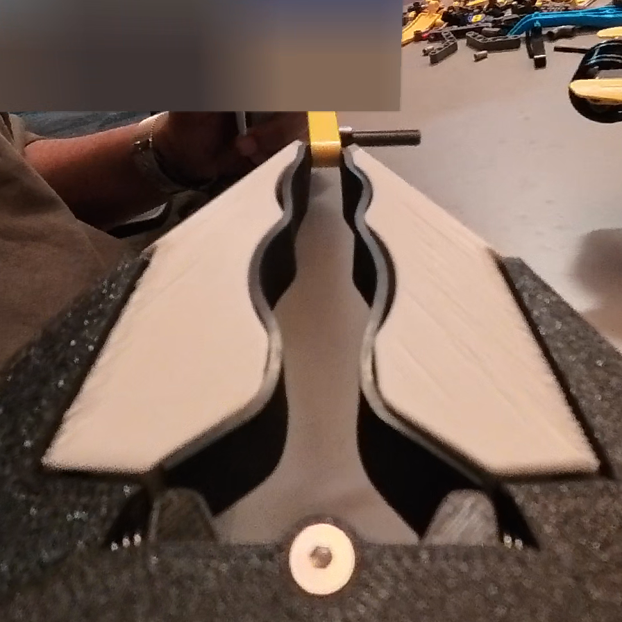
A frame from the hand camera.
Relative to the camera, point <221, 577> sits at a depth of 5.7 centimetres.
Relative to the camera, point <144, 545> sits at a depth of 6.5 centimetres.
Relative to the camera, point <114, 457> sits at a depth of 7.0 centimetres.
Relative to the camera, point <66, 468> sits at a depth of 7.0 centimetres.
